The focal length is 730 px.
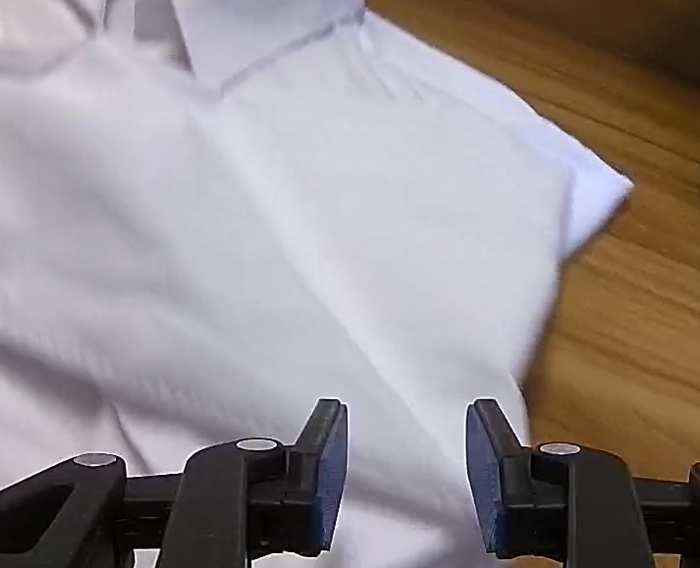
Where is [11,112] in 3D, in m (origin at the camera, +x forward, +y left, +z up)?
(0.277, 0.142, 0.068)

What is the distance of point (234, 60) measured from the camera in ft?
1.096

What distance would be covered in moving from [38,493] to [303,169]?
0.718 ft

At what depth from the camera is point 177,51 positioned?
329mm

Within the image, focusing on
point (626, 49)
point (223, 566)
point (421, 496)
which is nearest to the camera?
point (223, 566)

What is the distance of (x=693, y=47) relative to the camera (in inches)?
16.65

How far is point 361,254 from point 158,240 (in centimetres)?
7.2

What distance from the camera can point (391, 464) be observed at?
0.190 m

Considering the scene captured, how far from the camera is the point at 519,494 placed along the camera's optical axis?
91mm

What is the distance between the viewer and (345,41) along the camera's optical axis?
14.56 inches

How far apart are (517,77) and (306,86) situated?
133 mm

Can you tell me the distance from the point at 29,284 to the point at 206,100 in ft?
0.396

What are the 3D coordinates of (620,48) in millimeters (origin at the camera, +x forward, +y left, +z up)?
(445, -178, 155)

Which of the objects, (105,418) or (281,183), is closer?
(105,418)

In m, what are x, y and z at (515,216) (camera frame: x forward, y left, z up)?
(0.288, -0.066, 0.027)

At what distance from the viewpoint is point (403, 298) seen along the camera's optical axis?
248 millimetres

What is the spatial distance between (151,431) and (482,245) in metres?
0.142

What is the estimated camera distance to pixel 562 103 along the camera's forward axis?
385mm

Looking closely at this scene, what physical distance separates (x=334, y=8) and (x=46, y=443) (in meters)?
0.275

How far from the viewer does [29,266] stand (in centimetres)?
23.1

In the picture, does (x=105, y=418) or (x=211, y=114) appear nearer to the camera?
(x=105, y=418)

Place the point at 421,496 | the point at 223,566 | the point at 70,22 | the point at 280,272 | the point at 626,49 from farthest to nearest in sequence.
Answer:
the point at 626,49
the point at 70,22
the point at 280,272
the point at 421,496
the point at 223,566

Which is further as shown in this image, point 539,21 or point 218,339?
point 539,21
